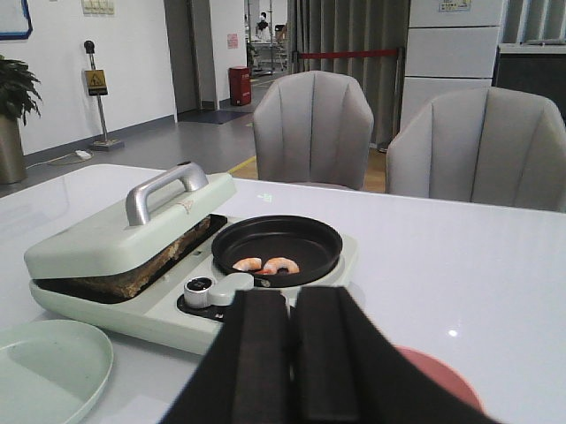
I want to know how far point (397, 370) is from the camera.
7.6 cm
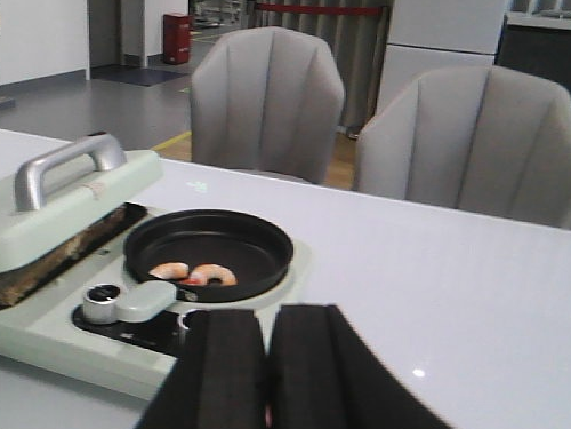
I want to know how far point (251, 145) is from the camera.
186.3 cm
